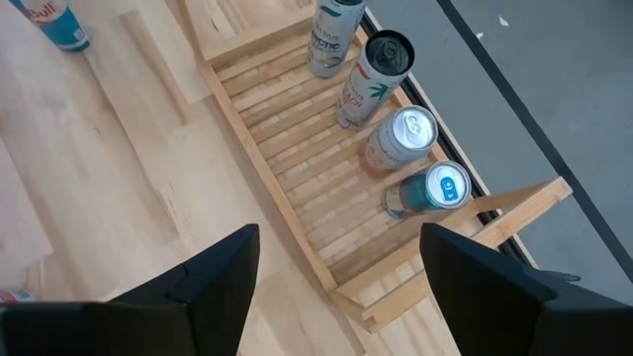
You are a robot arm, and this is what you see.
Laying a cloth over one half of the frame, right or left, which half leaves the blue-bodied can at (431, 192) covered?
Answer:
right
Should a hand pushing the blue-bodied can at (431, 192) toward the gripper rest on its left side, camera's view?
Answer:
no
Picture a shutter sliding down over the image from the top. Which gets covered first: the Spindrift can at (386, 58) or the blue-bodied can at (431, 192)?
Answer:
the Spindrift can
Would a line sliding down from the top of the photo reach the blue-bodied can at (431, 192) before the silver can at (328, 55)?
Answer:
no
